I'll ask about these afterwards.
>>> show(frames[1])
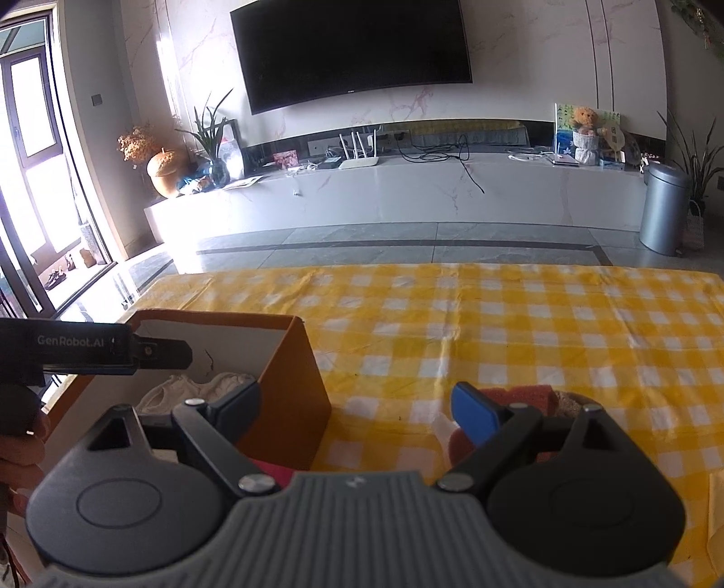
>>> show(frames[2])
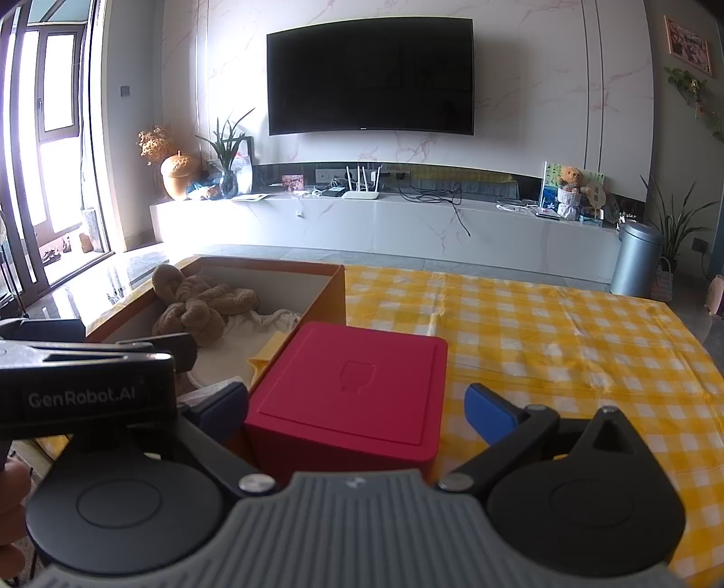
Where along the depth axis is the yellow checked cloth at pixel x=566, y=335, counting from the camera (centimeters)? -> 44 cm
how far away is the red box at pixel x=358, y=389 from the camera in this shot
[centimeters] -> 21 cm
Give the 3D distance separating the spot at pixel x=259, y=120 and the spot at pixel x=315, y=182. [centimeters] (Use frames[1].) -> 61 cm
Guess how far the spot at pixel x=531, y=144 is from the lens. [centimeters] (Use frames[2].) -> 156 cm
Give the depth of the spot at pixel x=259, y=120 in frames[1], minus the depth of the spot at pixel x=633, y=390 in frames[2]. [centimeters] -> 143 cm
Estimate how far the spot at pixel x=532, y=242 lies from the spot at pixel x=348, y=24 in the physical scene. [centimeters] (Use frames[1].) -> 136 cm
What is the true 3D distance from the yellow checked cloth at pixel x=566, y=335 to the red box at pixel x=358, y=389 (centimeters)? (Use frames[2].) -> 39 cm
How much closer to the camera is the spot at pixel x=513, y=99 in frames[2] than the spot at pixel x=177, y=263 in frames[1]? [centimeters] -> 34 cm
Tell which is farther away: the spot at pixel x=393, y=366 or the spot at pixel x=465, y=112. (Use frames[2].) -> the spot at pixel x=465, y=112
